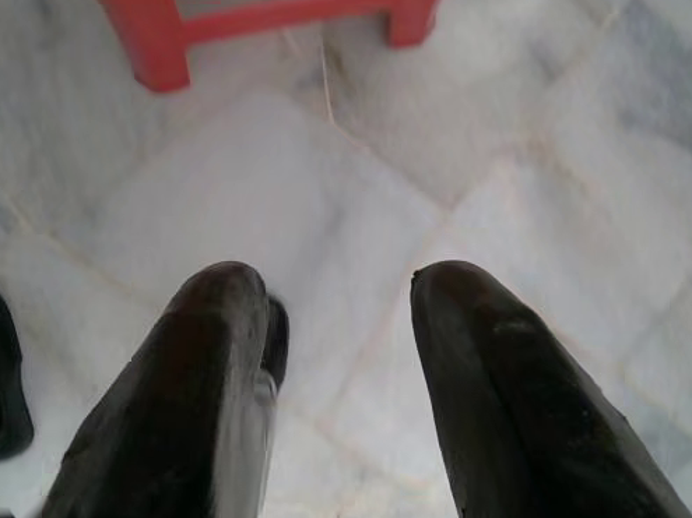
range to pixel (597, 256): 69.1 centimeters
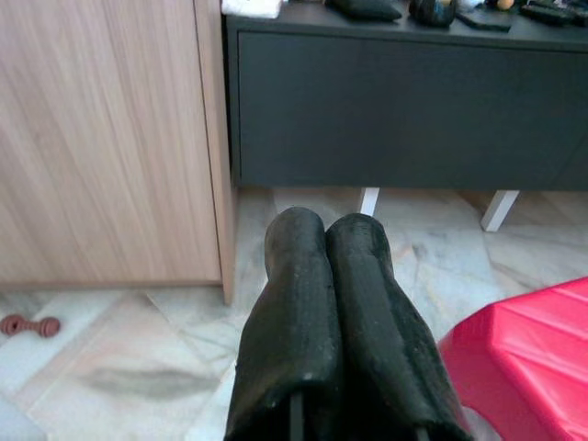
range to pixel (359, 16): 70.2 centimeters
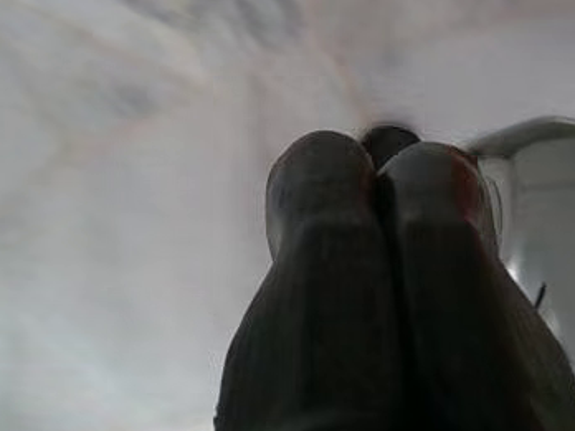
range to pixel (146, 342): 65.1 centimeters
